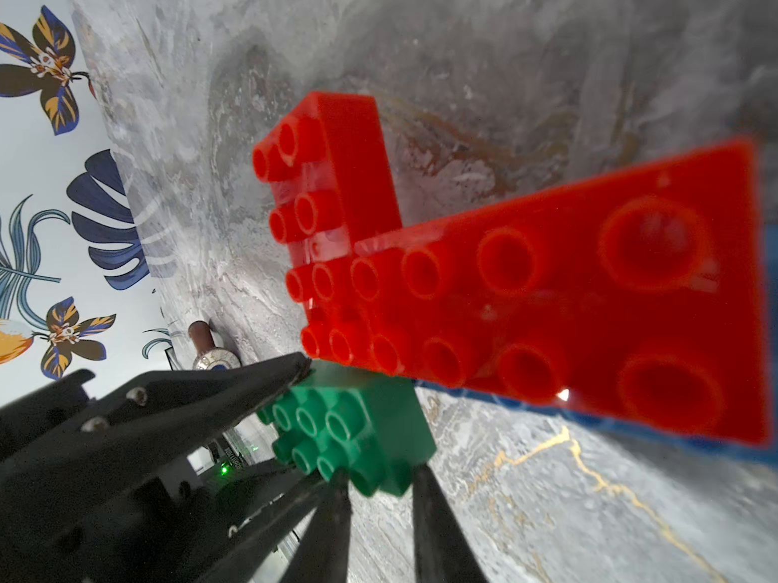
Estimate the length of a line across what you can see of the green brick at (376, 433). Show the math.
Actual size ≈ 5.3 cm
Opposite edges: (281, 397), (432, 455)
Size in the image = √((432 − 281)² + (455 − 397)²) = 162 px
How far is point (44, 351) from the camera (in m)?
0.52
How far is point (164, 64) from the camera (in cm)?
22.7
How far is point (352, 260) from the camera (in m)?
0.08
